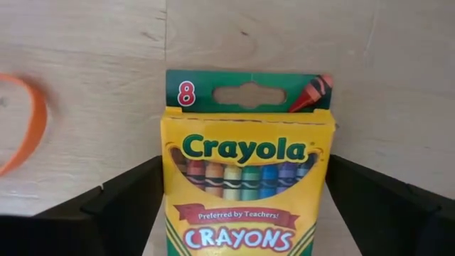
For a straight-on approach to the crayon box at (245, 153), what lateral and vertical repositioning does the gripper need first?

0.3 centimetres left and 1.2 centimetres up, then it's aligned.

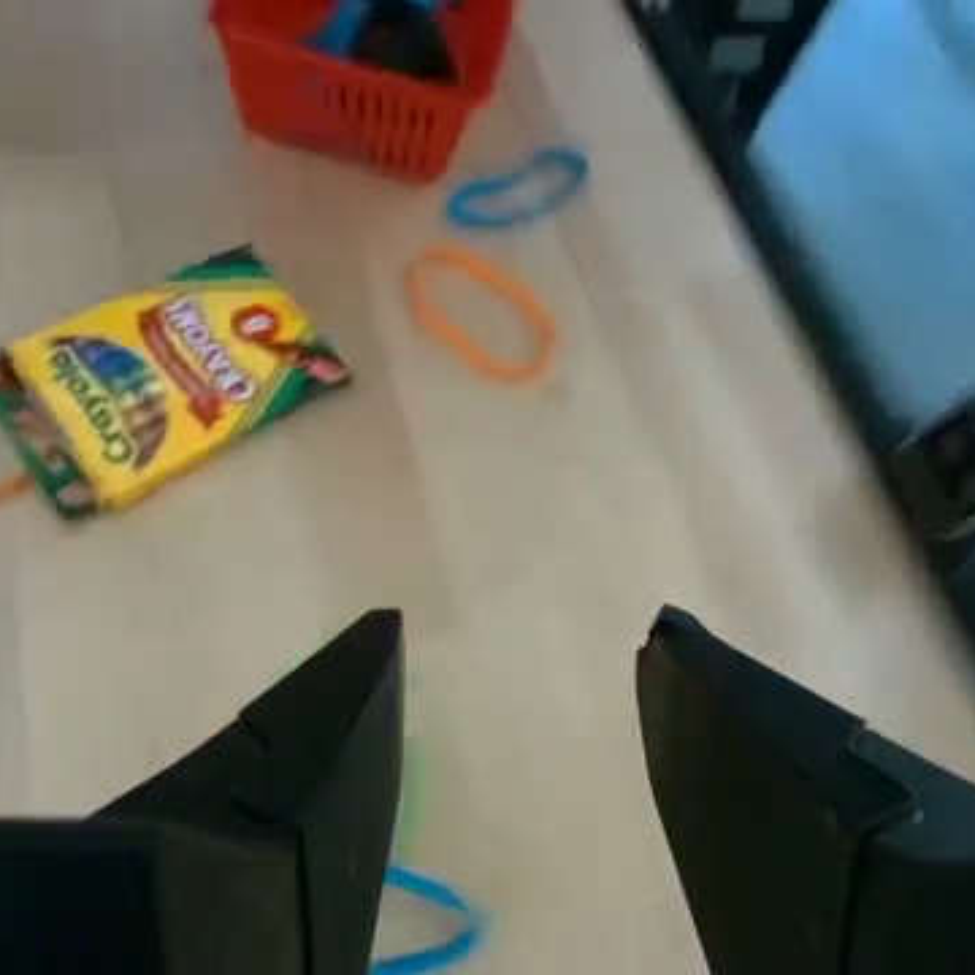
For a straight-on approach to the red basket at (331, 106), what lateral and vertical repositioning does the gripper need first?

5.1 centimetres left and 8.3 centimetres up, then it's aligned.

